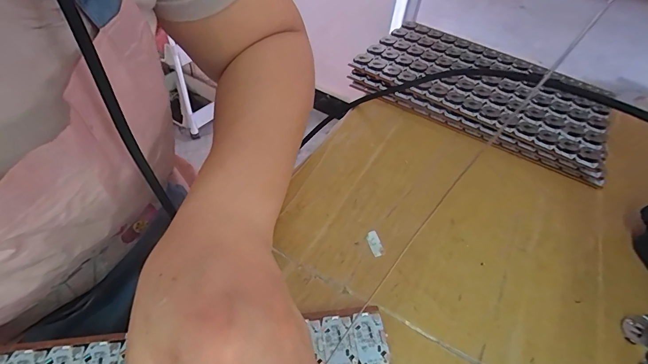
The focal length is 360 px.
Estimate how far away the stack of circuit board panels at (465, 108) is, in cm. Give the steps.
Edge pixels: (355, 56), (605, 158)
Actual size: about 29.5 cm
Size in pixels = sqrt((605 - 355)^2 + (158 - 56)^2) = 270 px
Depth = focal length * actual size / size in pixels = 360 * 29.5 / 270 = 39.3 cm
